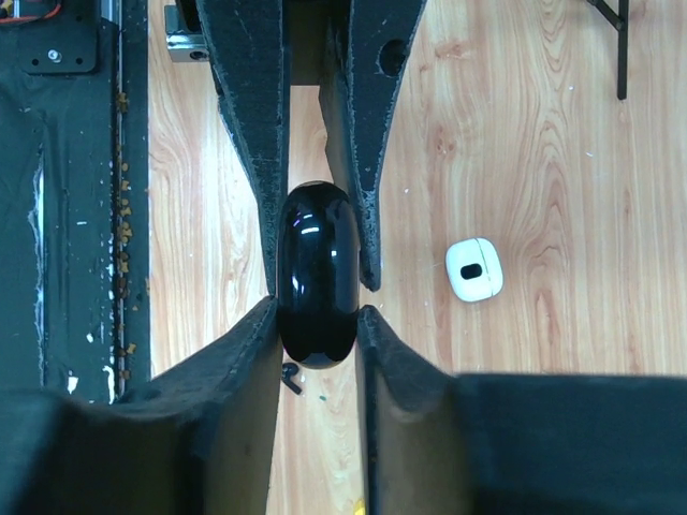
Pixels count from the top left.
The estimated depth of the point at x=458, y=343 from the camera is forty-two centimetres.
For the point at x=346, y=21 versus the point at x=140, y=46, the deeper object is the point at x=140, y=46.
As far as I can tell, the point at x=406, y=204 is forty-two centimetres from the camera.
The camera depth at the point at x=170, y=271 is forty-two centimetres.
The point at x=382, y=70 appears at a camera distance of twelve centimetres.
The point at x=668, y=282 sits forty-three centimetres from the camera.
